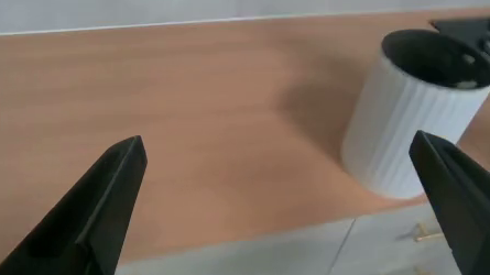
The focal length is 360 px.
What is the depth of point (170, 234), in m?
0.464
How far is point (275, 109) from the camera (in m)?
0.651
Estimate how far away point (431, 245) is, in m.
0.758
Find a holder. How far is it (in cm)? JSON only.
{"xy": [403, 113], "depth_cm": 42.8}
